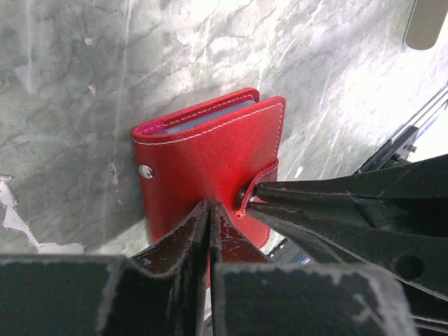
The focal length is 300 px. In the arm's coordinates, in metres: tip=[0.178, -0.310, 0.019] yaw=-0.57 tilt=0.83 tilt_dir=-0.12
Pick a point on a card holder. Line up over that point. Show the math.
Card holder: at (205, 147)
Spot straight below the gripper: (190, 191)
Error right in the picture ~ -0.005 m (as if seen from straight overhead; perspective puts the point's pixel right of the landing spot)
Error up in the picture ~ 0.035 m
Picture right, in the arm's axes = (cos(yaw), sin(yaw)) = (cos(-0.57), sin(-0.57)) = (0.842, -0.540)
Picture up, in the arm's axes = (-sin(yaw), cos(yaw)) = (0.540, 0.842)
Move = error right * picture right + error up * picture up = -0.005 * (0.842, -0.540) + 0.035 * (0.540, 0.842) = (0.015, 0.032) m
New position = tip + move = (0.178, -0.310) + (0.015, 0.032) = (0.193, -0.278) m
Distance to move = sqrt(0.015**2 + 0.032**2) = 0.035 m
Already lined up (within 0.02 m)? 0.035 >= 0.02, so no
